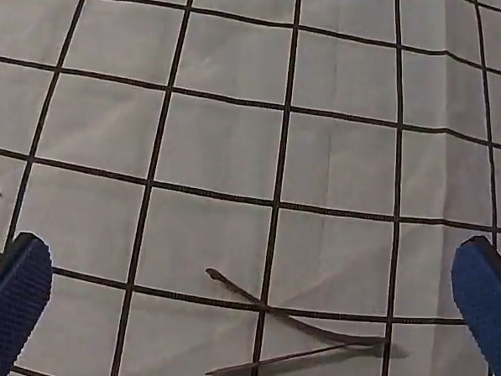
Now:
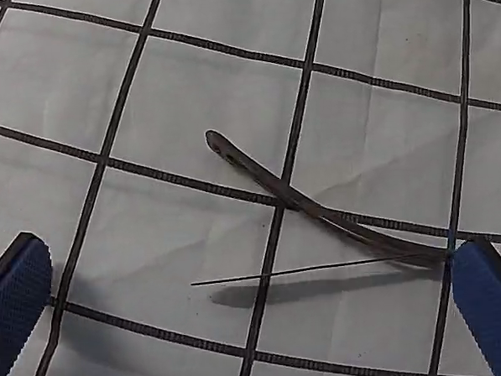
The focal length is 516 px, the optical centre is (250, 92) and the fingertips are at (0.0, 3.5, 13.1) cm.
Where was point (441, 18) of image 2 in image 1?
[379, 153]
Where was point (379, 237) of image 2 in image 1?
[334, 334]
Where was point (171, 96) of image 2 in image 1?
[175, 234]
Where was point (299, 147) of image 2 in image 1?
[273, 266]
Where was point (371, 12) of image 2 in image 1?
[322, 155]
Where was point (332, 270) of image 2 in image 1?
[303, 357]
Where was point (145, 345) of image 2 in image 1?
out of view
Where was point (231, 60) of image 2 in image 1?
[218, 204]
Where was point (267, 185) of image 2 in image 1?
[252, 297]
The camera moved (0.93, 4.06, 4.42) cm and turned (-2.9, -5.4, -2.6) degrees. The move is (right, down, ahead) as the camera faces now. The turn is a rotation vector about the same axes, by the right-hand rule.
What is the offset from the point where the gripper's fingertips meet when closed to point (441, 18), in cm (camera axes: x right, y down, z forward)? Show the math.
Match in image 1: (379, 153)
Lens distortion: large, but it mostly cancels out here
Corrected for the turn = (379, 153) rotated by (2.9, 5.4, 2.6) degrees = (429, 135)
Parallax in y = 135 − 18 = 117 px
Pixels from centre = 135 − 92 = 43 px
Depth = (focal length × move down − pixels from centre × move ahead) ÷ parallax = (516 × 4.06 − 43 × 4.42) ÷ 117 = (2094.96 − 190.06) ÷ 117 = 1904.9 ÷ 117 = 16.3 cm
Right of the camera ≈ 6.4 cm
Down from the camera ≈ -2.4 cm
From the fingertips = (right, down, depth) − fingertips = (6.4, -2.4, 16.3) − (0.0, 3.5, 13.1) = (6.4, -5.9, 3.2) cm
Between the fingers? no
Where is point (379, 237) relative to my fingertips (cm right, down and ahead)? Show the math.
Match in image 1: (334, 334)
Lens distortion: too large to triangulate
Estimated depth ≈ 12.8 cm
Right of the camera ≈ 3.4 cm
Down from the camera ≈ 3.8 cm
From the fingertips = (right, down, depth) − fingertips = (3.4, 3.8, 12.8) − (0.0, 3.5, 13.1) = (3.4, 0.3, -0.3) cm
Between the fingers? maybe
